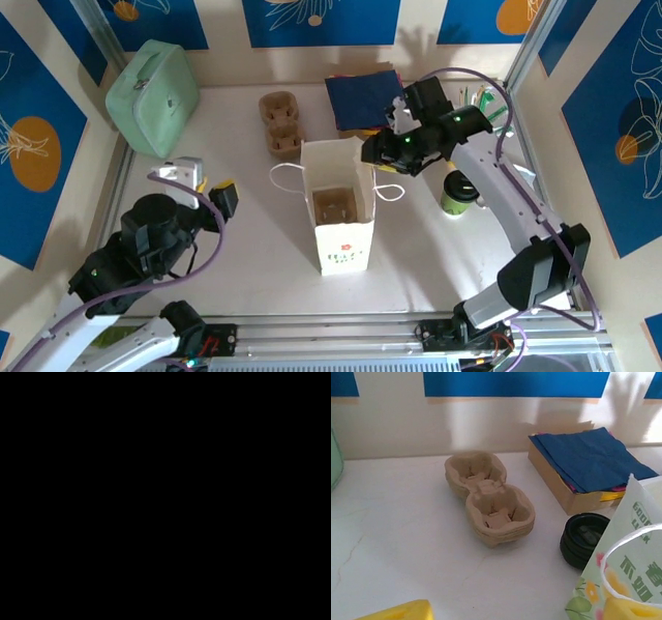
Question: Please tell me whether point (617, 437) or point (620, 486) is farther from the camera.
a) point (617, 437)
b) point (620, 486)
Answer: a

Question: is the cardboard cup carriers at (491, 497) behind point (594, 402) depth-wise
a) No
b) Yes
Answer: a

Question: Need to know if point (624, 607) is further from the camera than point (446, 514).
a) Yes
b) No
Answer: b

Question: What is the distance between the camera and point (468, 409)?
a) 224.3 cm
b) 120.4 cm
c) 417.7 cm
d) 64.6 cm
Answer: d

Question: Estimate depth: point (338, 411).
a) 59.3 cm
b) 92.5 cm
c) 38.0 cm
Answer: a

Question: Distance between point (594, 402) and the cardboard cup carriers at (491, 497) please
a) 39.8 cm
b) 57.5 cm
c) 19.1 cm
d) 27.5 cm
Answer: a

